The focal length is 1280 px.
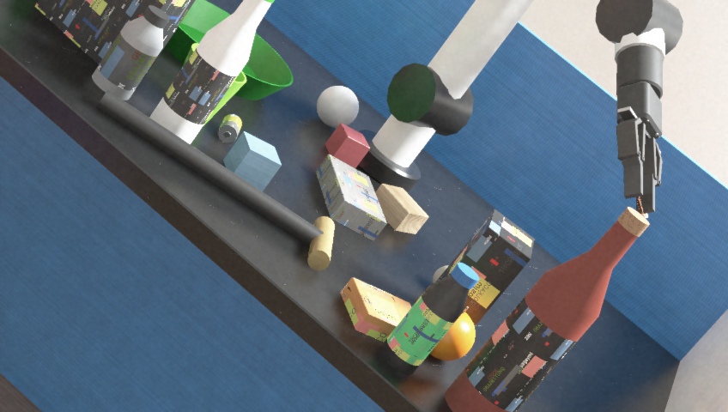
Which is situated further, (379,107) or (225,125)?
(379,107)

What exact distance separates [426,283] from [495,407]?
1.078ft

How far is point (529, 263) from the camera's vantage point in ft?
6.915

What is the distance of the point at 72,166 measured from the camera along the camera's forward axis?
250.5cm

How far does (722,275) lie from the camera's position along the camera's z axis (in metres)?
2.148

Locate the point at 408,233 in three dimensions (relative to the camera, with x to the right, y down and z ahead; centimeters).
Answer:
(6.4, 3.9, 185.7)

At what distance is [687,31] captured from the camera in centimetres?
583.1

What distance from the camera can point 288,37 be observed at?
2.326 m

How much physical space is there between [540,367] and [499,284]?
0.537 feet

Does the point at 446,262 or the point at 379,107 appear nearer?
the point at 446,262

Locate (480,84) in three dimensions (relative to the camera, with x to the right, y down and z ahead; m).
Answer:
(0.202, -0.211, 2.228)

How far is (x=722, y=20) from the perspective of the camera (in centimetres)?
568.7

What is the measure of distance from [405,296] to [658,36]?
0.549 metres

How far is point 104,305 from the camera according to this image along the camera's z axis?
8.297 ft

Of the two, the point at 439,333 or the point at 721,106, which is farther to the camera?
the point at 721,106

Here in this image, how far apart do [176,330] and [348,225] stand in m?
0.867

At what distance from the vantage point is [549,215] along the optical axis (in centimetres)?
222.5
